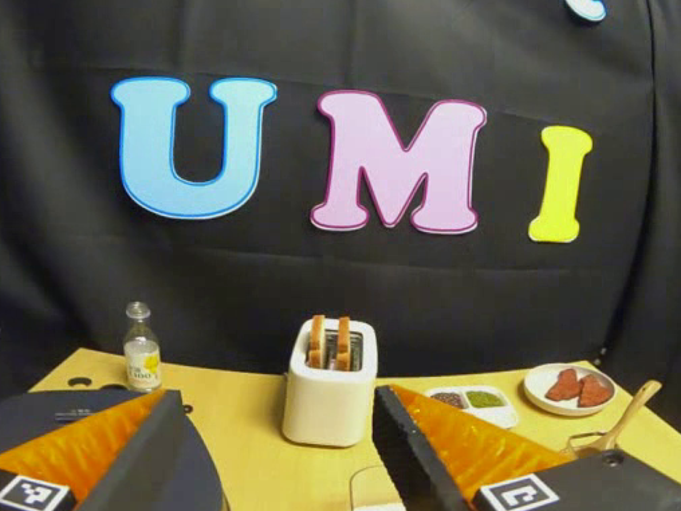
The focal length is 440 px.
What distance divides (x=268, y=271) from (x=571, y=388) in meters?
0.668

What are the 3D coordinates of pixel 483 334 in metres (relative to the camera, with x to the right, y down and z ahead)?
(0.319, 0.205, 0.907)

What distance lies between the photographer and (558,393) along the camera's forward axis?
28.26 inches

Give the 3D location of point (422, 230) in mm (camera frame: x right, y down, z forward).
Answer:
(165, -54, 841)

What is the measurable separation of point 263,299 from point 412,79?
22.69 inches

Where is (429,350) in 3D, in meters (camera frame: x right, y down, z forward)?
(0.197, 0.237, 0.904)

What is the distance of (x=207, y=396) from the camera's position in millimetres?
707

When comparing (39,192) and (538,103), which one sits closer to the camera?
(39,192)

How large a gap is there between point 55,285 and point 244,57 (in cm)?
65.7

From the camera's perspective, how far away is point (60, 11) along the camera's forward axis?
625 mm

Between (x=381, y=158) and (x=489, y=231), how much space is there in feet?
0.921

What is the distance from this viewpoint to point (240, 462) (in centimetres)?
55.0

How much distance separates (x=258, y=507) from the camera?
462mm

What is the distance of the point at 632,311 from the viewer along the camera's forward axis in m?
0.816

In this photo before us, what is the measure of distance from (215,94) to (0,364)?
0.858m

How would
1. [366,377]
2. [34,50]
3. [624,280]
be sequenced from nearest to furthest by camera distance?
[366,377], [34,50], [624,280]

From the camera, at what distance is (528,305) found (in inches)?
35.16

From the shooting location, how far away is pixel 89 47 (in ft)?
2.167

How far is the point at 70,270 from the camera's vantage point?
2.412ft

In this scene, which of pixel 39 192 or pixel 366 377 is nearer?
pixel 366 377

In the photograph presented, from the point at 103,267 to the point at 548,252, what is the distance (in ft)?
3.038

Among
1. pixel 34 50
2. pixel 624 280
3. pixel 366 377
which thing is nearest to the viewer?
pixel 366 377

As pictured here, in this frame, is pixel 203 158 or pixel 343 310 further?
pixel 343 310
